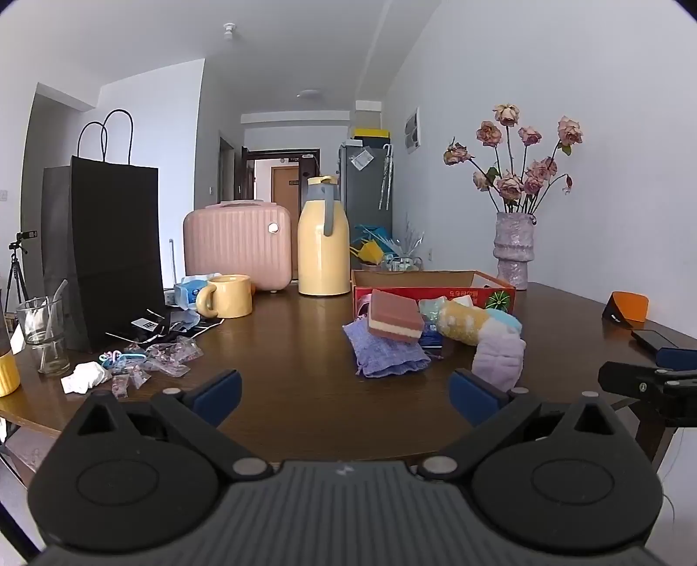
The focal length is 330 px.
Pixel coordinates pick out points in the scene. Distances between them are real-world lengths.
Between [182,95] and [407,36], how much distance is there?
2197mm

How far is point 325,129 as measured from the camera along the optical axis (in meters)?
4.753

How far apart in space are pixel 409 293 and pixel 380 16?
2.618m

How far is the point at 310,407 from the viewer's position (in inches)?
12.99

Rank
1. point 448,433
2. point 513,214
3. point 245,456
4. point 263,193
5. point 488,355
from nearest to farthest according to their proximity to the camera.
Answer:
point 245,456, point 448,433, point 488,355, point 513,214, point 263,193

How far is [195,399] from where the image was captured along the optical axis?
0.093m

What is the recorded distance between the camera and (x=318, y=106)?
4.218 m

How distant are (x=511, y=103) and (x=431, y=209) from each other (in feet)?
3.995

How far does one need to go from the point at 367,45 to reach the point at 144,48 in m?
2.159

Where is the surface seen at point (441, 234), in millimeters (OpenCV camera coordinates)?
(642, -376, 2117)

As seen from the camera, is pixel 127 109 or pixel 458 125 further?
pixel 127 109

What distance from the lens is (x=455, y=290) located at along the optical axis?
59.3cm

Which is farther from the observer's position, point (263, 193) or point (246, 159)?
point (263, 193)

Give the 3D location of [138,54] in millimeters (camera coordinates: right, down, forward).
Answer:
(-2006, -2278, 2018)

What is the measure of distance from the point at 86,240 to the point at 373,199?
10.627 feet

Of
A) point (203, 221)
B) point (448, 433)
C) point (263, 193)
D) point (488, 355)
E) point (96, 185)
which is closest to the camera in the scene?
point (448, 433)

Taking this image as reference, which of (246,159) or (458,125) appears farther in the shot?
(246,159)

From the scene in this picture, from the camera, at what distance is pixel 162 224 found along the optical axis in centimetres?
274.7

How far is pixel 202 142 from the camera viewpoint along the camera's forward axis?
2.825m

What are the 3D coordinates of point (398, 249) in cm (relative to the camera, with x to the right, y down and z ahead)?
(45.3, -36.1, 280.5)

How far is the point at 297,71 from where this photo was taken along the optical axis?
3019mm

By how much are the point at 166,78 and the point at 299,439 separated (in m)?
3.659

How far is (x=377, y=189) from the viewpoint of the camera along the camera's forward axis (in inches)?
133.94
